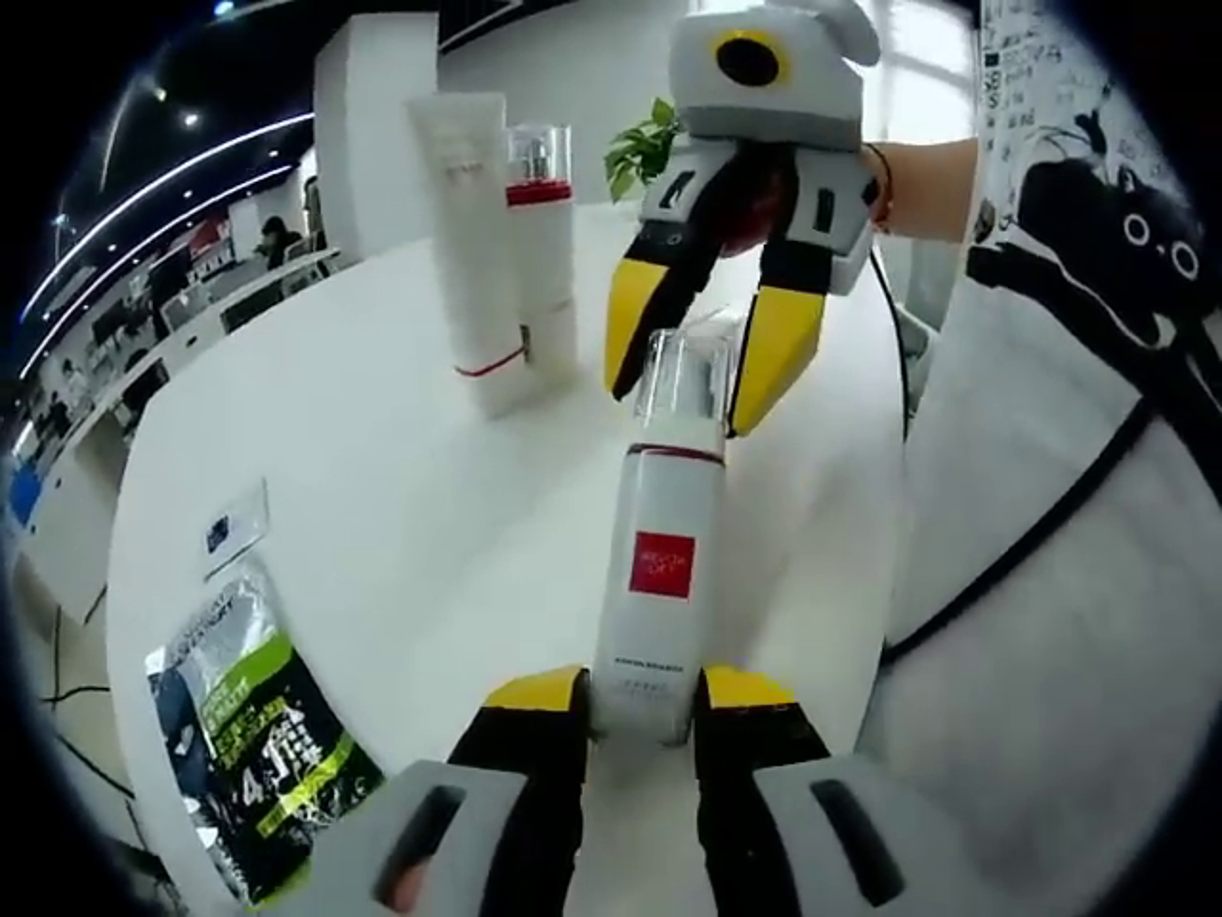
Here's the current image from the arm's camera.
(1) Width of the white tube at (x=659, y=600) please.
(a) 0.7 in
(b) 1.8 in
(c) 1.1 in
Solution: (c)
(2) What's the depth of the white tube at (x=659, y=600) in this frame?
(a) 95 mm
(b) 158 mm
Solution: (a)
